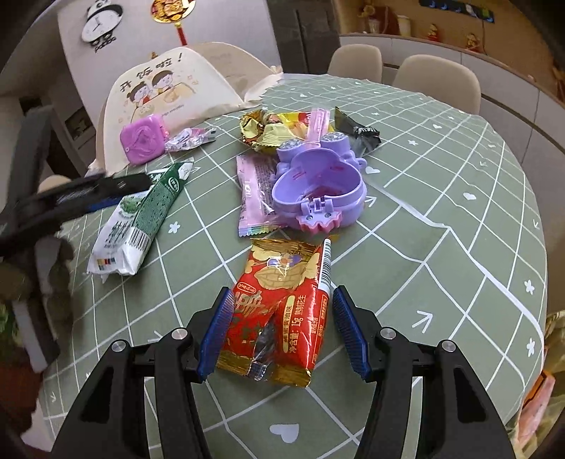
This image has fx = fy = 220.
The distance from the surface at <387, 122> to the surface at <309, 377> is 0.34 m.
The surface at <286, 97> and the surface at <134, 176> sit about 0.40 m from each other.
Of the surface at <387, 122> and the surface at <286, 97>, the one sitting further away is the surface at <286, 97>.
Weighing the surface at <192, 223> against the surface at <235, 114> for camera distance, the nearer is the surface at <192, 223>.
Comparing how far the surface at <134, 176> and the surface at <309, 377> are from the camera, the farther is the surface at <134, 176>.
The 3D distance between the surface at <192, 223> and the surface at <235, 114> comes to 0.31 m.
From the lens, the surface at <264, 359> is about 0.09 m away.
